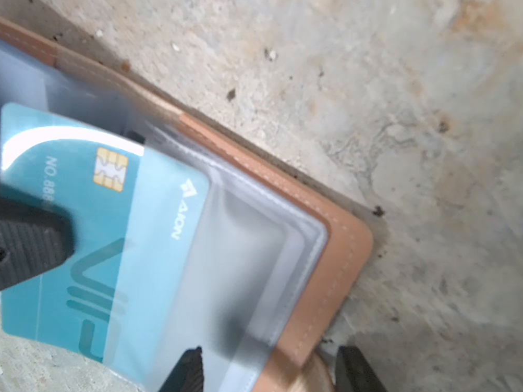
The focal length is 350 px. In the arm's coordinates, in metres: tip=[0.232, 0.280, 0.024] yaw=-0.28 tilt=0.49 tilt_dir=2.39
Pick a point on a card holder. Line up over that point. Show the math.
Card holder: at (281, 250)
Going straight down, the gripper lands at: (278, 348)
Error right in the image ≈ 0.001 m
Error up in the image ≈ 0.029 m
Image right, in the arm's axes = (cos(yaw), sin(yaw)) = (cos(-0.28), sin(-0.28)) = (0.961, -0.276)
Image up, in the arm's axes = (-sin(yaw), cos(yaw)) = (0.276, 0.961)
Move = error right × image right + error up × image up = 0.001 × (0.961, -0.276) + 0.029 × (0.276, 0.961) = (0.009, 0.028) m
Target = tip + move = (0.232, 0.280) + (0.009, 0.028) = (0.241, 0.308) m
Length of the move = √(0.009² + 0.028²) = 0.029 m
Lined up before moving (within 0.02 m)? 0.029 ≥ 0.02, so no
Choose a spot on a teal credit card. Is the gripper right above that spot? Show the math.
Teal credit card: at (131, 198)
Going straight down, the gripper lands at: (278, 348)
Error right in the image ≈ -0.042 m
Error up in the image ≈ 0.040 m
Image right, in the arm's axes = (cos(yaw), sin(yaw)) = (cos(-0.28), sin(-0.28)) = (0.961, -0.276)
Image up, in the arm's axes = (-sin(yaw), cos(yaw)) = (0.276, 0.961)
Move = error right × image right + error up × image up = -0.042 × (0.961, -0.276) + 0.040 × (0.276, 0.961) = (-0.029, 0.050) m
Target = tip + move = (0.232, 0.280) + (-0.029, 0.050) = (0.203, 0.330) m
Length of the move = √((-0.029)² + 0.050²) = 0.058 m
Lined up (within 0.02 m)? 0.058 ≥ 0.02, so no
